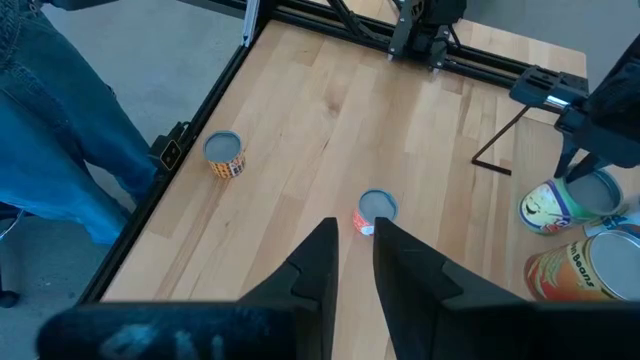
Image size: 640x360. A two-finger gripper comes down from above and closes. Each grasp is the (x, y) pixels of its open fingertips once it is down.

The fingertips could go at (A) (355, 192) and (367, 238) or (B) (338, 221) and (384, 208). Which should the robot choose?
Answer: A

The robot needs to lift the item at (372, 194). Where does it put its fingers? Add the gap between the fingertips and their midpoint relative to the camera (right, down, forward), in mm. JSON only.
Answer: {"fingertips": [[356, 187], [385, 230]], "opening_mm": 88, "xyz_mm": [90, 52, 547]}

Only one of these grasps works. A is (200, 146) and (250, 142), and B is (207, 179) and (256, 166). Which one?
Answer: A

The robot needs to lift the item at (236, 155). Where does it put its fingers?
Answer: [[202, 164], [249, 148]]

